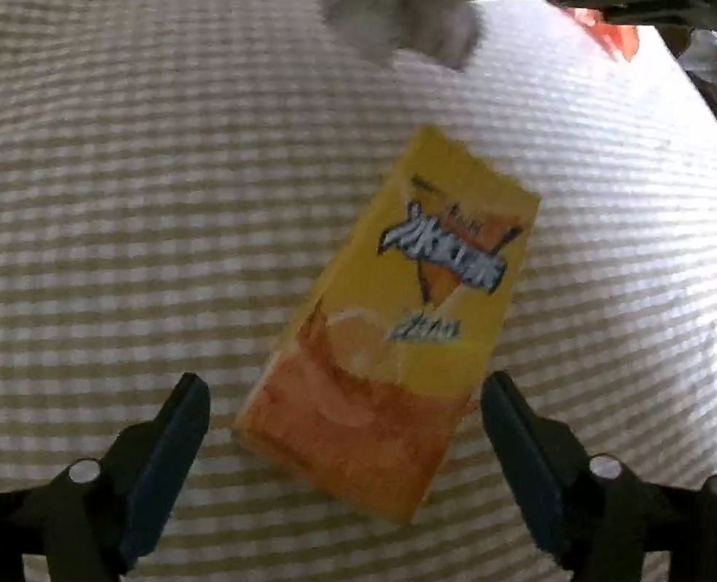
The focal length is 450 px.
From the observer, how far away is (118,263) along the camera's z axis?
5.91 inches

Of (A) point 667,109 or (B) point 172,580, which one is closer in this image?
(B) point 172,580

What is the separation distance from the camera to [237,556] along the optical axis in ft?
0.417

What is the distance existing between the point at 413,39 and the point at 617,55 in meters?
0.288

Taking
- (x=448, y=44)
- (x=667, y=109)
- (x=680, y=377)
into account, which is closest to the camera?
(x=448, y=44)

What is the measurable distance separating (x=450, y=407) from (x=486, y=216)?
70 millimetres

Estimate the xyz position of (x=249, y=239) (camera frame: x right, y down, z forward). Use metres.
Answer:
(-0.041, -0.019, 0.167)

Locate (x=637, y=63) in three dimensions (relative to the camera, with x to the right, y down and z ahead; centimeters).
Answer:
(25.9, -20.3, 31.5)

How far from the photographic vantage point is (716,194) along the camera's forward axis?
27.8 centimetres

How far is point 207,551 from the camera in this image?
0.411ft

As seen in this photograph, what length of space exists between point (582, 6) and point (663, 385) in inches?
7.41

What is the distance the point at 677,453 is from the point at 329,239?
210 millimetres

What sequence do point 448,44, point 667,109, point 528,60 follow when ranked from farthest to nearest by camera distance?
point 667,109, point 528,60, point 448,44

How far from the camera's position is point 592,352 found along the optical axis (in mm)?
190

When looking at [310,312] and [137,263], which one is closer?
[310,312]

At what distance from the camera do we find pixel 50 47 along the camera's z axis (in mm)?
172

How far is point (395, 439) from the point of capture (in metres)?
0.120

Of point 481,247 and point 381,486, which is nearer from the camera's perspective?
point 381,486

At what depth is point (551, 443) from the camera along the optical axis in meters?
0.087

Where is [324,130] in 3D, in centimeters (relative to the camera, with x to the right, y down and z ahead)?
(-1.5, -7.2, 19.4)

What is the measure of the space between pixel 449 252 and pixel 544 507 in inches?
3.54

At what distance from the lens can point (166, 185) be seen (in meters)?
0.165

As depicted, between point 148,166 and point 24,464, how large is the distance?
0.127 meters
